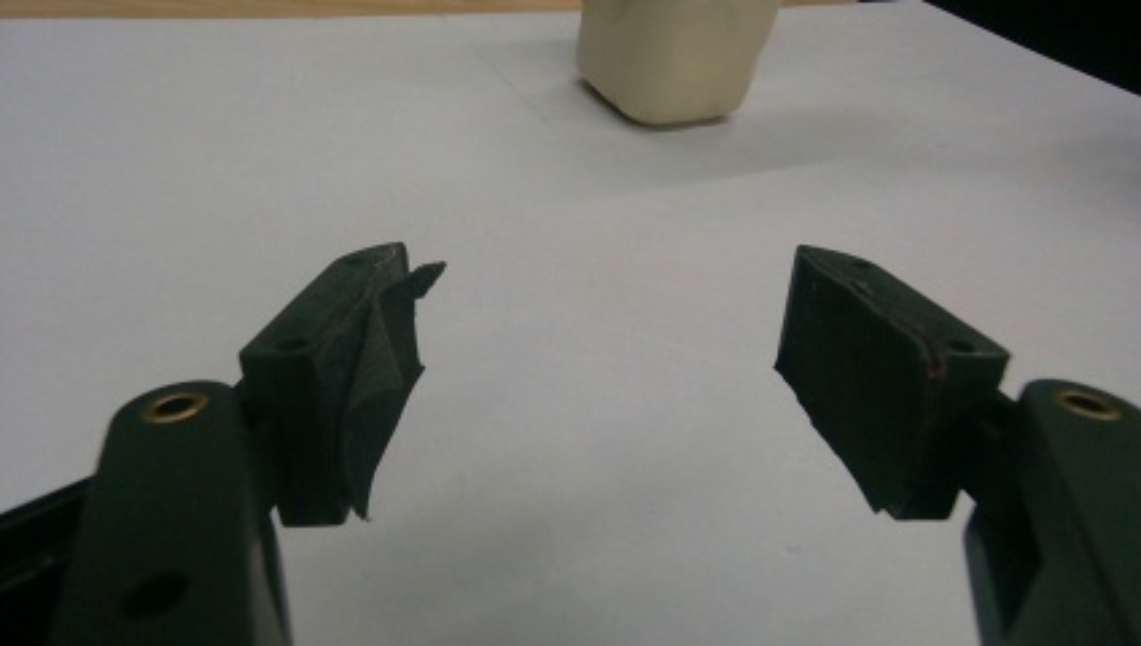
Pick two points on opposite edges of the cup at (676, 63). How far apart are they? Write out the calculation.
Real span ≈ 9.5 cm
Edge pixels: (577, 63), (754, 63)
Apparent span = 754 - 577 = 177 px
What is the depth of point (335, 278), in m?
0.094
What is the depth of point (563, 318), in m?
0.204
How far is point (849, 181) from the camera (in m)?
0.308
